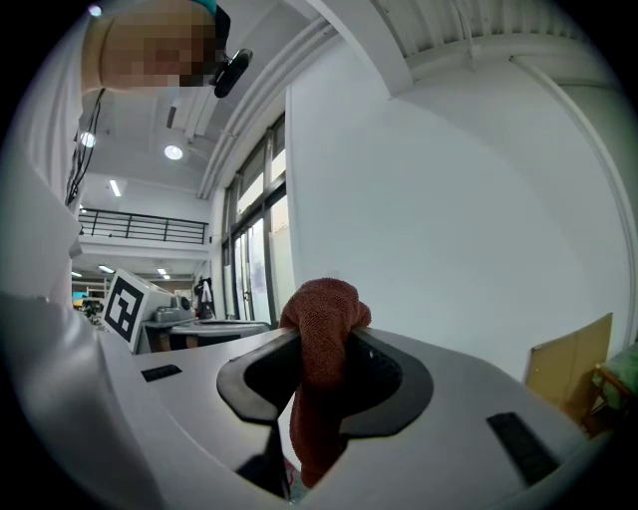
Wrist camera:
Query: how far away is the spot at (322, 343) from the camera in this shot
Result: 0.08 m
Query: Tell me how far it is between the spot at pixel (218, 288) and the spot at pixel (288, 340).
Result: 4.60 m
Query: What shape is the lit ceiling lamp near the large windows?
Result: Round
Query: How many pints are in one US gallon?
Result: Eight pints
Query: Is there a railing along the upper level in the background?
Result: Yes, there is.
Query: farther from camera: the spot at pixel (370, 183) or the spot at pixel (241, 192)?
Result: the spot at pixel (241, 192)
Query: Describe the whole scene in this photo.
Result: A gripper with dark jaws holds a fuzzy reddish-brown cloth in a bright indoor space with high white walls and tall windows. A person whose face is pixelated leans in at the upper left, and a box with a black-and-white marker stands in the background. A piece of cardboard leans near a chair on the right.
